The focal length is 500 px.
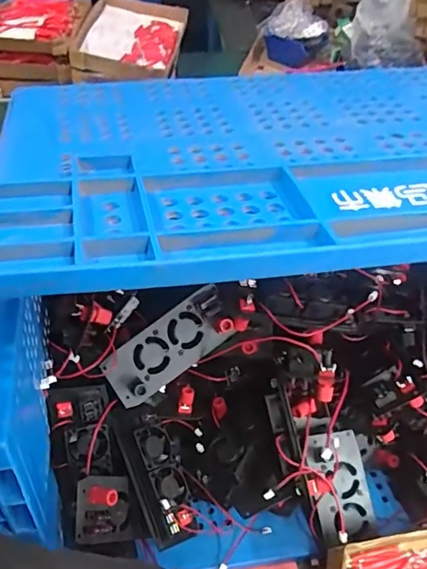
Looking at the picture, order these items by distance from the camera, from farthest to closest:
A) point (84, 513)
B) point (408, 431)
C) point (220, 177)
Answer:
1. point (408, 431)
2. point (84, 513)
3. point (220, 177)

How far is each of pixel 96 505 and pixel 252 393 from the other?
8.46 inches

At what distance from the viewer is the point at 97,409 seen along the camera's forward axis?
1.498ft

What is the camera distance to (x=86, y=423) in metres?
0.450

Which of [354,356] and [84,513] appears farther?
[354,356]

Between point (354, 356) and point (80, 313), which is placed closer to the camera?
point (80, 313)

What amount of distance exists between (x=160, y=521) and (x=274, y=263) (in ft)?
1.010

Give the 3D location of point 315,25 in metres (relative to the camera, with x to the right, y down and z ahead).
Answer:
(0.247, -0.640, 1.406)

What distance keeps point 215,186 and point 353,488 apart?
1.187 ft

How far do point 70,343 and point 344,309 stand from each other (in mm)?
262

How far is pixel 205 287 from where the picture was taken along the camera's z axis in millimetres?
507

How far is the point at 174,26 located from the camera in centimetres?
138.9

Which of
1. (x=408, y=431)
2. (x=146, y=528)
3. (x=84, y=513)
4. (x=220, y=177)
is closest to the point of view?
(x=220, y=177)

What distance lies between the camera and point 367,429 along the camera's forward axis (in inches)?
20.59

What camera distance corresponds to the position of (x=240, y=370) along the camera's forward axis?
0.534 m

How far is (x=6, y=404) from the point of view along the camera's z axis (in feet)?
1.018

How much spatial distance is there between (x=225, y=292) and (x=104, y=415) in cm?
16.7

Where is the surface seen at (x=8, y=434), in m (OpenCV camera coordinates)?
(-0.133, 0.098, 0.304)

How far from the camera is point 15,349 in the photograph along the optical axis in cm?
35.0

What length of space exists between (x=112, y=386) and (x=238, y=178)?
0.819ft

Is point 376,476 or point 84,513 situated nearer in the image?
point 84,513

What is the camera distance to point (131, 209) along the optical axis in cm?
29.6

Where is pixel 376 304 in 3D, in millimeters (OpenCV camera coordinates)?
(165, 27, 538)
